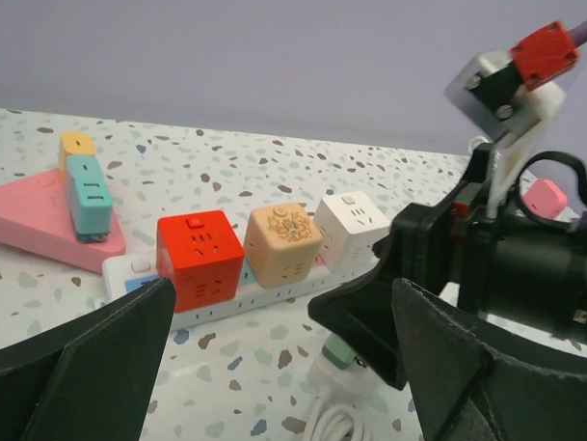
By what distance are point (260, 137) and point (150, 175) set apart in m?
0.209

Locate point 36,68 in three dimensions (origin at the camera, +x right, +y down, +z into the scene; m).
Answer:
(-0.357, -0.211, 0.527)

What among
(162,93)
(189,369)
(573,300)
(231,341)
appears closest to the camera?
(573,300)

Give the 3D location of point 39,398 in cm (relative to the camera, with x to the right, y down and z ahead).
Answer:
(-4.8, 3.4, 7.1)

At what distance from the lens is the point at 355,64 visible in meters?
0.634

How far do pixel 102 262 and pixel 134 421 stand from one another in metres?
0.262

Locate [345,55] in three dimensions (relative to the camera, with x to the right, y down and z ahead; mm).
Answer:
(86, -273, 620)

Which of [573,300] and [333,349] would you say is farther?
[333,349]

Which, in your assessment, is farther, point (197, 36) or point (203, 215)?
point (197, 36)

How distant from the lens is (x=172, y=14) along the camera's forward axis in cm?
52.1

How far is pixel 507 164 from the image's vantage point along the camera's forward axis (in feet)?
0.567

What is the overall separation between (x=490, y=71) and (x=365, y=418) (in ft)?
0.945

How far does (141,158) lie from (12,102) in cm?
21.9

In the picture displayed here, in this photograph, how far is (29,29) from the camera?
1.625ft

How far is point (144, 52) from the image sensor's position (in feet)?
1.792

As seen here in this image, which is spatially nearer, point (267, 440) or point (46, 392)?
point (46, 392)

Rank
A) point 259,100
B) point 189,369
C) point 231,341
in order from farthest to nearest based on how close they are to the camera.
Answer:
point 259,100
point 231,341
point 189,369

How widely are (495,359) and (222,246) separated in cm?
25.8

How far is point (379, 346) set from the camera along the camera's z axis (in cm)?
21.3

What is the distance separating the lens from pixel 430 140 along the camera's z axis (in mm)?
790

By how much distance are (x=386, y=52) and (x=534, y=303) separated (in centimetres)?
56.3

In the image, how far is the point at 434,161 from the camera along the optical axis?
0.738 meters

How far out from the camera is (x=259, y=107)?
648mm
